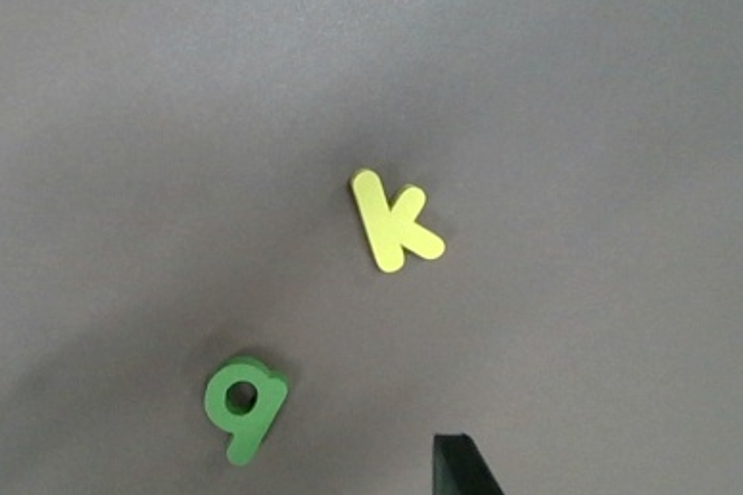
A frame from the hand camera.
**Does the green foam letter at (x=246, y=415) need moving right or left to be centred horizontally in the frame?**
Right

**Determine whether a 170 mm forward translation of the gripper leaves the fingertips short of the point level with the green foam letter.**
No

